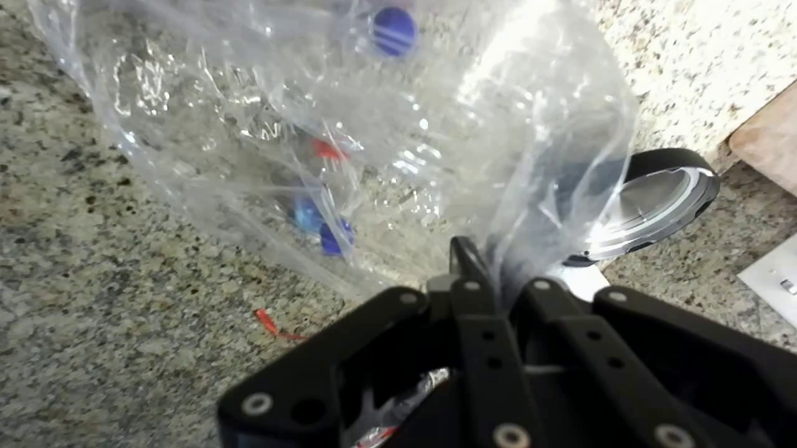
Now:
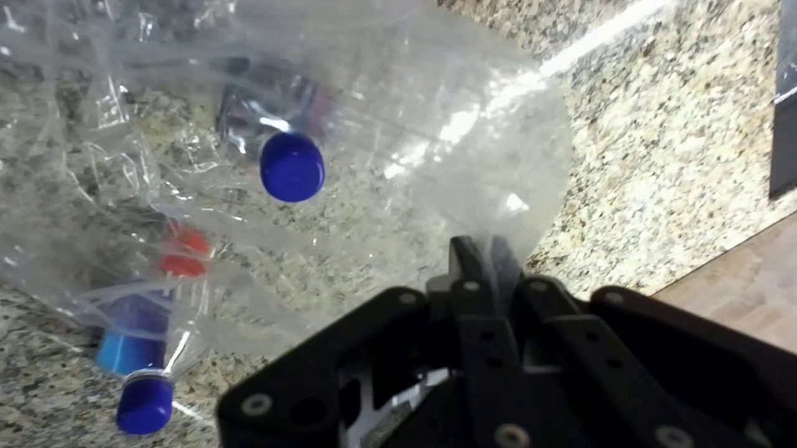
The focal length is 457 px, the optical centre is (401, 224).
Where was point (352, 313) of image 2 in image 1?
on the gripper
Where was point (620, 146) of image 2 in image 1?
out of view
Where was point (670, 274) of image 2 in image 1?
[767, 88]
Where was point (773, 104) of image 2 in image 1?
out of view
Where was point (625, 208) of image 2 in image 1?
[697, 30]
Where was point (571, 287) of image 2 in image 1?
[659, 124]
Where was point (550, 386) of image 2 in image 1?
on the gripper
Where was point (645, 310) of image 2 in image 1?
on the gripper
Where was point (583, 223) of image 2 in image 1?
[655, 55]
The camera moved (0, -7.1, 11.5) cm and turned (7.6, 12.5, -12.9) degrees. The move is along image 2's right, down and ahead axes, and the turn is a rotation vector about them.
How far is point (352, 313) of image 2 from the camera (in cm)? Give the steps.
In image 1: it moves with the camera, so can't triangulate
Depth ~ 11.5 cm
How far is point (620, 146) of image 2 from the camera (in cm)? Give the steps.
In image 1: out of view, so can't triangulate
Depth ~ 50.7 cm
